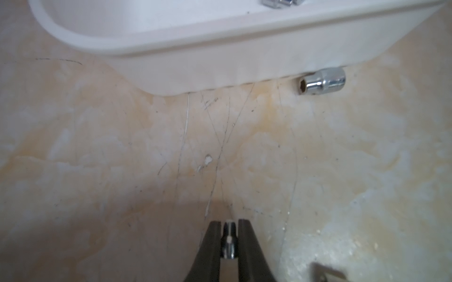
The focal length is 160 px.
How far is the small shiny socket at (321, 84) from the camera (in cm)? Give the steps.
Physical size ≈ 1.7 cm
Edges: (319, 70), (323, 93)
Size in pixels = √((323 − 319)² + (93 − 70)²) = 23 px
Distance = focal length × physical size ÷ size in pixels = 160 × 1.7 ÷ 23 = 11.8 cm
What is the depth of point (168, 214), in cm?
11.3
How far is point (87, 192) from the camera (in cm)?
11.9
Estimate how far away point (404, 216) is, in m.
0.107
